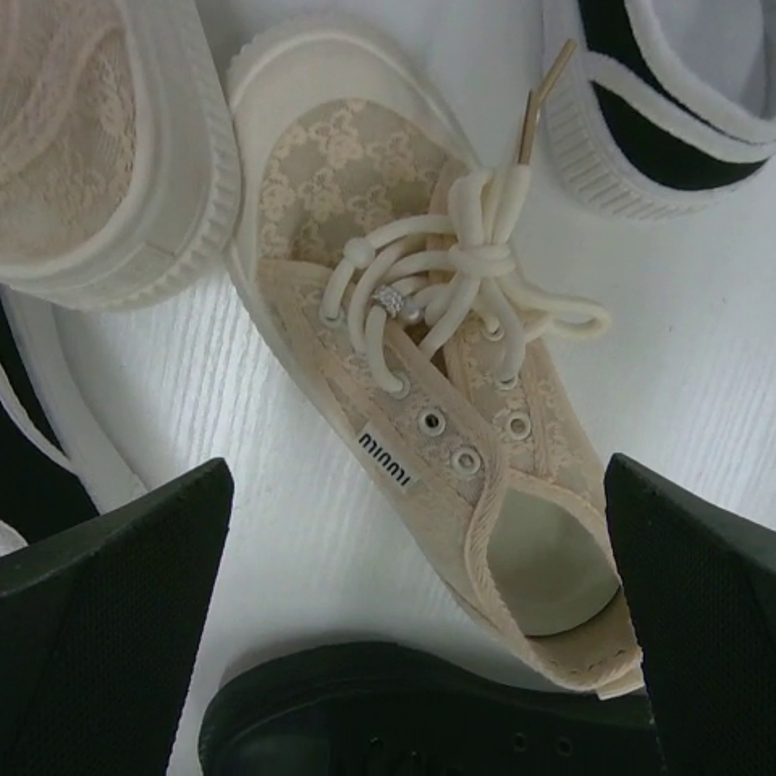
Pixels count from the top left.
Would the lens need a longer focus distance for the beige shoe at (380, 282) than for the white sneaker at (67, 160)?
Yes
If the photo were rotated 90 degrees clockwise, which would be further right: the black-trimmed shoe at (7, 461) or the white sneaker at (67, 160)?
The white sneaker
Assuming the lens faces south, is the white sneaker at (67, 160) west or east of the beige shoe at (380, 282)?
East
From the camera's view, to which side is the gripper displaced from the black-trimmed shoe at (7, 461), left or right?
Right
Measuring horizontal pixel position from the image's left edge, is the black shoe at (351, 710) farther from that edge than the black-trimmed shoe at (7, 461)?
Yes
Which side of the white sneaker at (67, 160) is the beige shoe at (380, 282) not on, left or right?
Left
